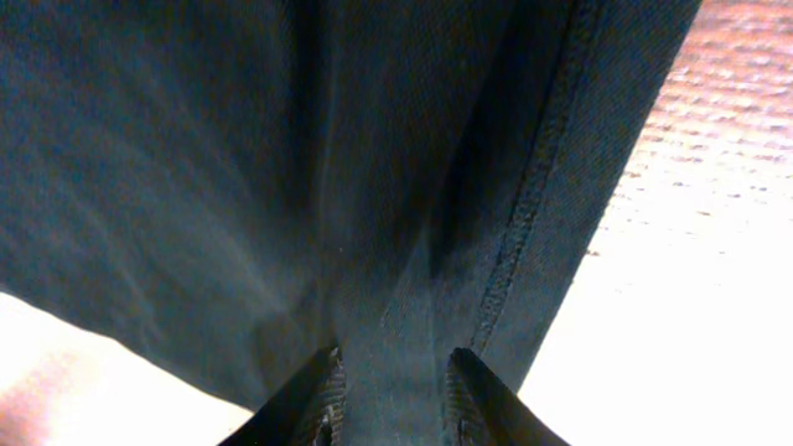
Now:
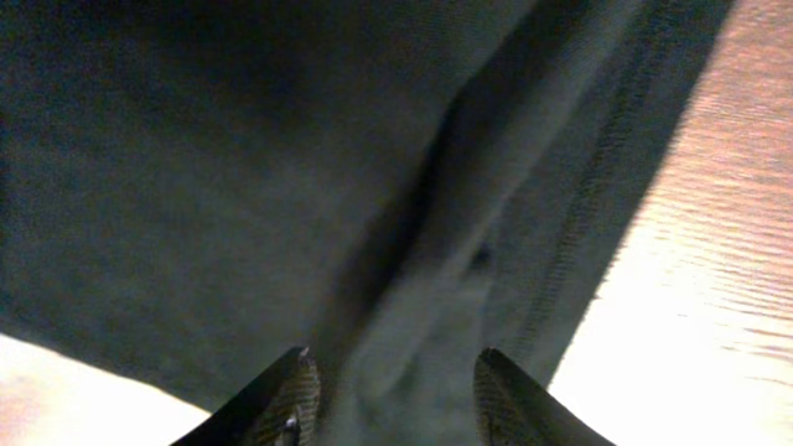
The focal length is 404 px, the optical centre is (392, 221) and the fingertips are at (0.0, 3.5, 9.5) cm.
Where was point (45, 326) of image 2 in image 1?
[6, 278]
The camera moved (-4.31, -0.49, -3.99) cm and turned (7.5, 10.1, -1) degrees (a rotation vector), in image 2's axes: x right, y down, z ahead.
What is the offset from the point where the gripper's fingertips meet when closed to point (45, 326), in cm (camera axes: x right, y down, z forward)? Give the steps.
Same point in image 1: (6, 278)
Lens distortion: small
Corrected for the turn = (6, 278) rotated by (-7.5, -10.1, 1) degrees = (-178, 344)
Shift in x = -178 - 45 = -223 px
Pixels from centre = -178 - 392 = -570 px
Depth = (focal length × move right - pixels from centre × move ahead) / shift = (404 × (-4.31) - (-570) × (-3.99)) / (-223) = (-1741.24 - 2274.3) / (-223) = -4015.54 / (-223) = 18.0 cm
Right of the camera ≈ -15.7 cm
Down from the camera ≈ 4.7 cm
From the fingertips = (right, down, depth) - fingertips = (-15.7, 4.7, 18.0) - (0.0, 3.5, 9.5) = (-15.7, 1.2, 8.5) cm
Between the fingers? no
